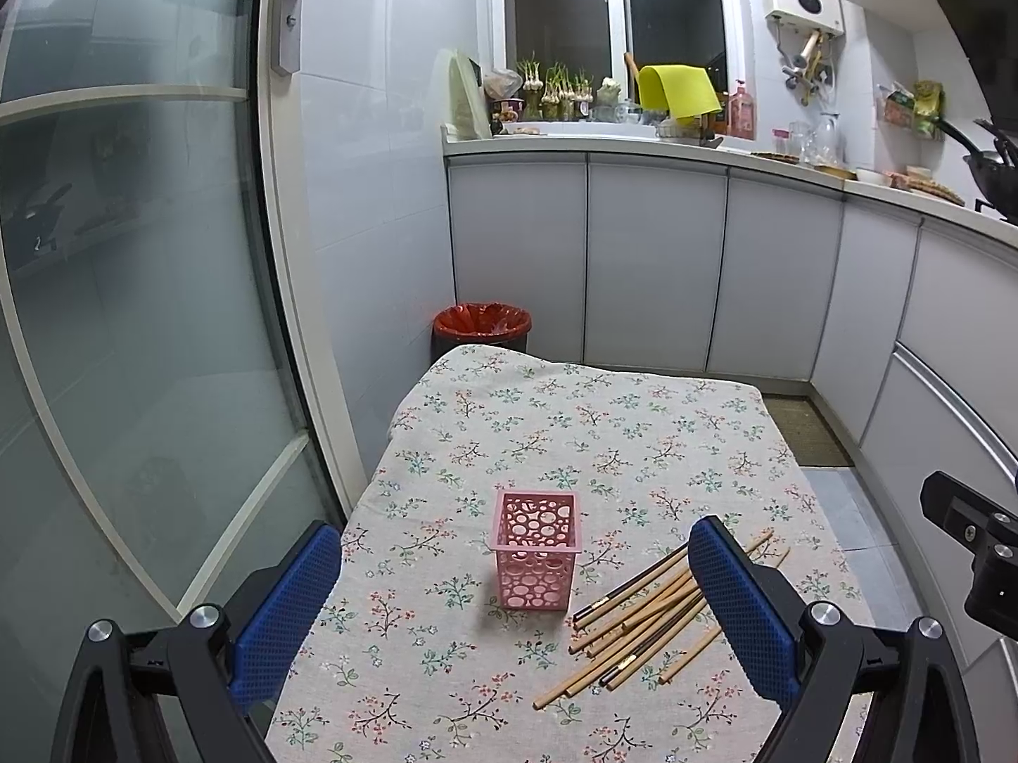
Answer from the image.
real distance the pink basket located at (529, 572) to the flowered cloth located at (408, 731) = 7.1 inches.
